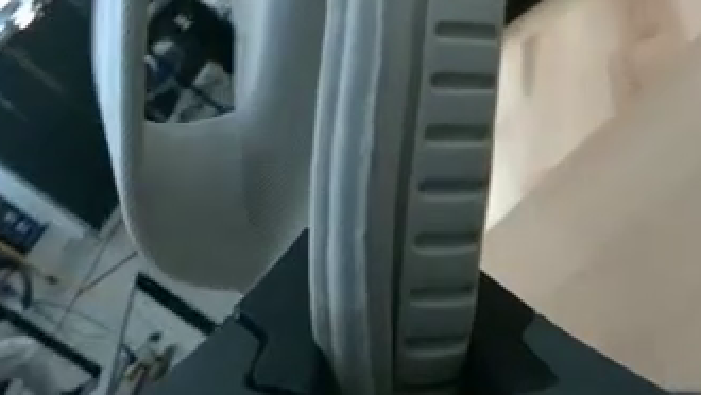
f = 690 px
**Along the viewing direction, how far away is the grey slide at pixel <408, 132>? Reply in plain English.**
The camera is 7.2 cm from the grey slide at pixel <408, 132>.

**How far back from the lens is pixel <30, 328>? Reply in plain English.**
Its depth is about 311.8 cm.

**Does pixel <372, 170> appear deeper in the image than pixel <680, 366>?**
no

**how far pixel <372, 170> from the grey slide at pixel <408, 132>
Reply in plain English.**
approx 0.6 cm

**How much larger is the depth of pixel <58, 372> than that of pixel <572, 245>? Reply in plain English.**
Roughly 299.8 cm farther from the camera.

